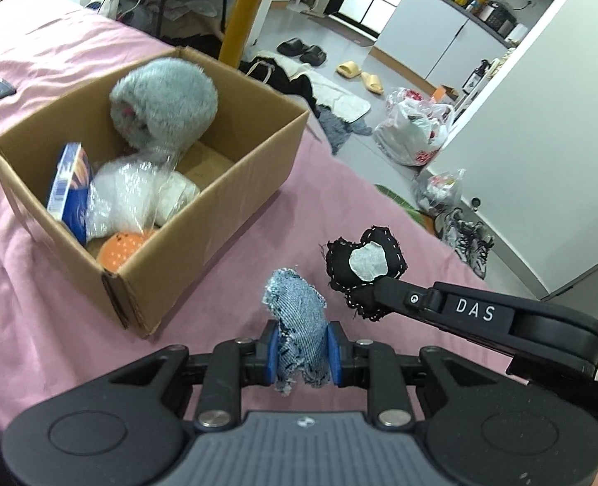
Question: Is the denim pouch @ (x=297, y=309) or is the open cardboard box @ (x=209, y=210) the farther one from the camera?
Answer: The open cardboard box

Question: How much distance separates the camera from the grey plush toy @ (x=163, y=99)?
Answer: Approximately 19 cm

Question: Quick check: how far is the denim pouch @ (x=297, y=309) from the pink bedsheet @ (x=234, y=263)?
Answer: Approximately 11 cm

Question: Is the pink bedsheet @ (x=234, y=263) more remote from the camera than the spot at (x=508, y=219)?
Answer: No

